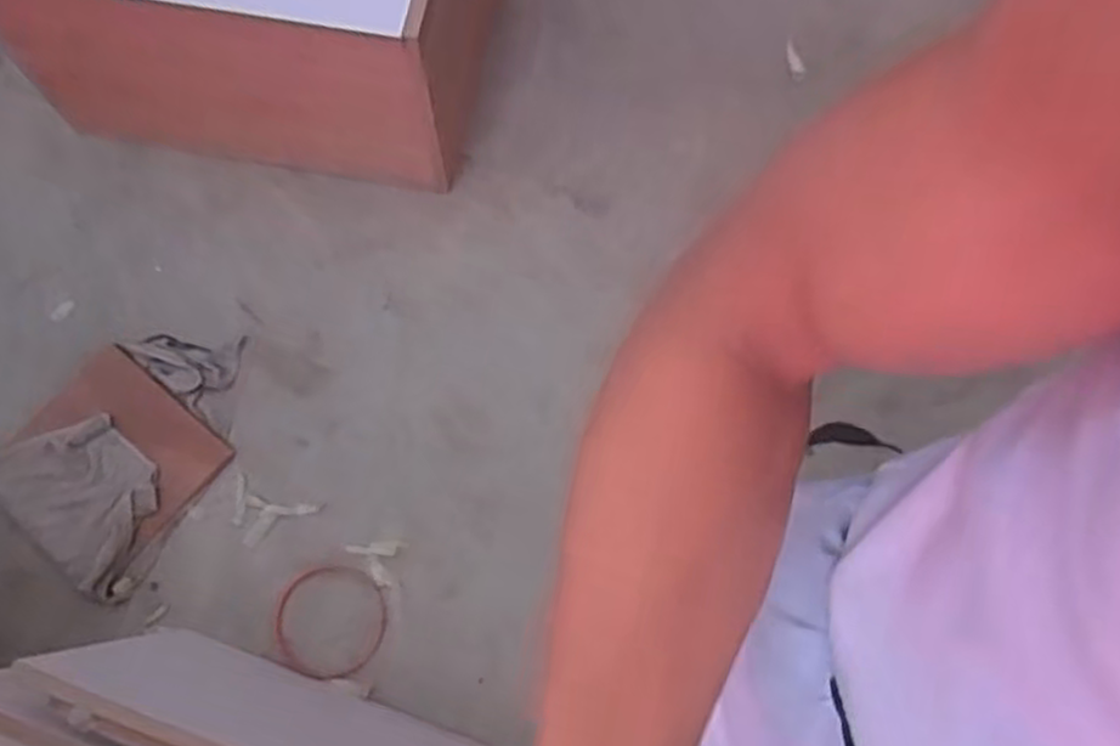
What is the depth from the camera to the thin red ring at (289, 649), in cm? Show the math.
Edges: (330, 560), (330, 683)
Physical span parallel to the image plane ~ 18.1 cm
Span in the image = 683 - 560 = 123 px
Focal length ~ 900 px
Distance = focal length * physical span / span in the image = 900 * 18.1 / 123 = 132.4 cm
